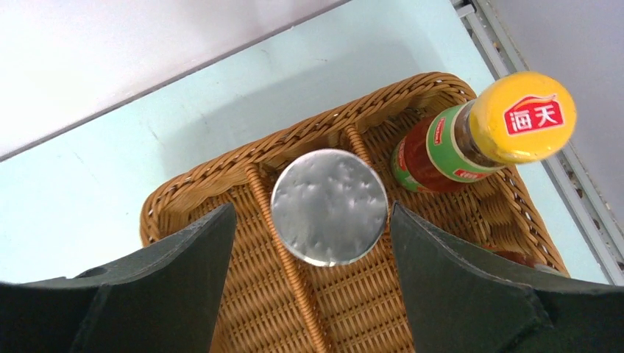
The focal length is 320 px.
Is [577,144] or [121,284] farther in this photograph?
[577,144]

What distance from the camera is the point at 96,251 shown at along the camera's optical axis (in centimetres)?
32.3

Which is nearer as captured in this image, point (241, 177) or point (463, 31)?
point (241, 177)

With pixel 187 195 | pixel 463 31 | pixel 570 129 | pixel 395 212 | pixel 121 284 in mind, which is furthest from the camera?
pixel 463 31

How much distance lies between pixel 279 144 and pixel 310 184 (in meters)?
0.114

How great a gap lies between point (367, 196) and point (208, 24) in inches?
9.53

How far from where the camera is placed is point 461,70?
0.318 metres

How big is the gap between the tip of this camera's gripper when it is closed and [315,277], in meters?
0.163

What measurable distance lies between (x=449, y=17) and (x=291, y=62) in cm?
17.1

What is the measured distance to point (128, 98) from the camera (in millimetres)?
344

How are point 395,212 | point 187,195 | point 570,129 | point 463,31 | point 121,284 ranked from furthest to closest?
point 463,31, point 187,195, point 395,212, point 570,129, point 121,284

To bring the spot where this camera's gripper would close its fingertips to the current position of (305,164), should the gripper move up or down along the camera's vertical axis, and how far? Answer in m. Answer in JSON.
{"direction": "up", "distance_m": 0.023}

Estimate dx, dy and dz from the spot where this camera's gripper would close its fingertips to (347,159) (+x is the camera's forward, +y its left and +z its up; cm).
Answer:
(0.6, -1.8, 2.5)

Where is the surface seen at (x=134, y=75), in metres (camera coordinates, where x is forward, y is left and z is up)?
(0.316, 0.181, 0.102)

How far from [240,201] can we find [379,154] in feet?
0.463

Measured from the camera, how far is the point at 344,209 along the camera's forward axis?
0.500ft

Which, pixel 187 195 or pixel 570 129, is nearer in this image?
pixel 570 129

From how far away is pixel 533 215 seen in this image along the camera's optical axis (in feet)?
0.773

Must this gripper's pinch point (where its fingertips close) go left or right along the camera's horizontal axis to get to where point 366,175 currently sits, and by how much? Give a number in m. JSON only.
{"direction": "right", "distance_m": 0.027}

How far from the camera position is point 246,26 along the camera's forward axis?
31.9 cm

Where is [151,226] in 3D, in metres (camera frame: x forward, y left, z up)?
(0.256, 0.132, -0.040)

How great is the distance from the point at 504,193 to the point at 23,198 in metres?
0.468

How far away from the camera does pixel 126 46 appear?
0.914 ft

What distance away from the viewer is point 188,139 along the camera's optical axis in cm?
33.0

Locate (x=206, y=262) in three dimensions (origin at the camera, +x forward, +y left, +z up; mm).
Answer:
(109, 37, -30)

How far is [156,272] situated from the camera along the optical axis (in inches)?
2.95

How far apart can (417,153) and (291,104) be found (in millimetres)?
170
